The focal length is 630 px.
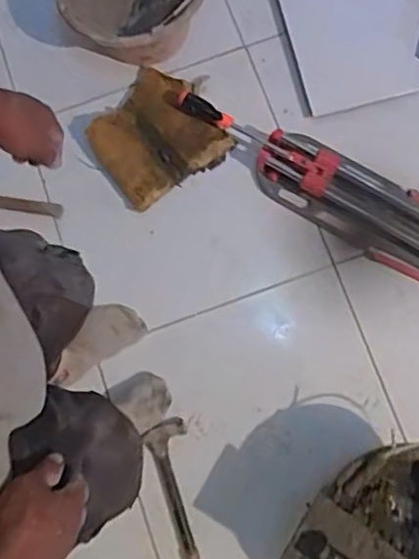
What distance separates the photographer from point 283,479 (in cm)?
125.8

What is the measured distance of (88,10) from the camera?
54.05 inches

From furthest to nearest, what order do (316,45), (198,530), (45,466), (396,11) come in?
(316,45)
(396,11)
(198,530)
(45,466)

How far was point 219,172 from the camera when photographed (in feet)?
4.345

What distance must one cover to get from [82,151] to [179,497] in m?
0.705

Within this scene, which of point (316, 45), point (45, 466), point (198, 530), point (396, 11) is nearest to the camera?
point (45, 466)

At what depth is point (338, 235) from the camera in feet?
4.209

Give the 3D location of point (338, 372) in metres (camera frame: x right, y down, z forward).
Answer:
(0.253, 0.178, 1.281)

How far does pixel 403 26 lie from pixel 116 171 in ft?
3.172

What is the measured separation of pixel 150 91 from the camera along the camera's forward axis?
51.61 inches

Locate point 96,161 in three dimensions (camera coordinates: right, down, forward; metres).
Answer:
(-0.237, -0.248, 1.309)

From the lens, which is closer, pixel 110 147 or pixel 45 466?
pixel 45 466

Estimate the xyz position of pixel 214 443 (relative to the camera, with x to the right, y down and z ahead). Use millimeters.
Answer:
(10, 311, 1270)

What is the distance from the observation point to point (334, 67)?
188.7 cm

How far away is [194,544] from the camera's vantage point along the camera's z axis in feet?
4.058

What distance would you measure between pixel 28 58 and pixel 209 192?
522 millimetres

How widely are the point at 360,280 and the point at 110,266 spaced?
1.661 ft

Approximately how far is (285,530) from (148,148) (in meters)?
0.781

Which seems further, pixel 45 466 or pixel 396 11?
pixel 396 11

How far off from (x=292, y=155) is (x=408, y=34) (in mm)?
761

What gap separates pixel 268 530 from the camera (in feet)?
4.084

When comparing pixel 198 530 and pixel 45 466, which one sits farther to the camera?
pixel 198 530

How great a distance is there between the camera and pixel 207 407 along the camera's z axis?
4.204 ft
